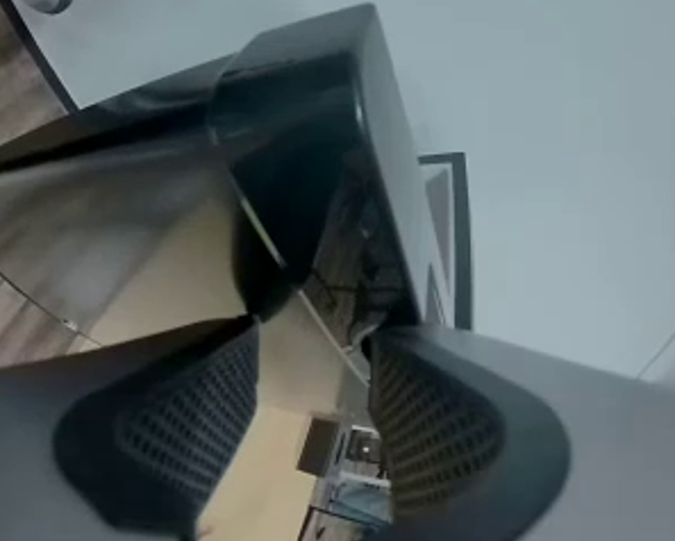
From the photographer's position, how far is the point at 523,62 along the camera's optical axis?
21.03 inches

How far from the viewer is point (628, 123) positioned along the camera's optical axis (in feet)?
1.932

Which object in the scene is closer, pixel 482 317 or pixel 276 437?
pixel 276 437

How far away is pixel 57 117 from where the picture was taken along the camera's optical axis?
888 mm

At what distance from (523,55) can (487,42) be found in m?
0.079

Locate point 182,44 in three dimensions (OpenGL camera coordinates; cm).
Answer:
(-36.8, 50.8, -63.1)

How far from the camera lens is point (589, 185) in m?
0.750

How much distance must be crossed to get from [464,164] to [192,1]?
2.150 ft

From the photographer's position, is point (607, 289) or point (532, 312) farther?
point (532, 312)

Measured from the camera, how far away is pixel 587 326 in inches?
52.92

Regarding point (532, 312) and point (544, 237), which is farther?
point (532, 312)

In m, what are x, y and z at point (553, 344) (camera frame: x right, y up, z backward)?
(0.978, -0.387, -1.526)

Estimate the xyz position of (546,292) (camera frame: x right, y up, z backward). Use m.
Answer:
(0.730, -0.110, -1.165)

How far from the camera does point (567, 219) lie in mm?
862

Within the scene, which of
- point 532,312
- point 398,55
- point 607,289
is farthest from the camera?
point 532,312

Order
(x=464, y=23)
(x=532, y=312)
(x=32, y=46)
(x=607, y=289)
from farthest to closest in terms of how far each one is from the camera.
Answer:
(x=532, y=312) > (x=607, y=289) > (x=32, y=46) > (x=464, y=23)

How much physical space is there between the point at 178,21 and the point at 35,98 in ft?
2.265

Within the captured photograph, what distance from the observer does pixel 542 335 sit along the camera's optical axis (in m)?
1.453

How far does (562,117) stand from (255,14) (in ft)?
2.278

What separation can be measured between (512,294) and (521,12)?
96.2 centimetres

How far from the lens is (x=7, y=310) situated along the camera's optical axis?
0.782 metres

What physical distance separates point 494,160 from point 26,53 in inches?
58.01

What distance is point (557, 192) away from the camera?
2.593 ft
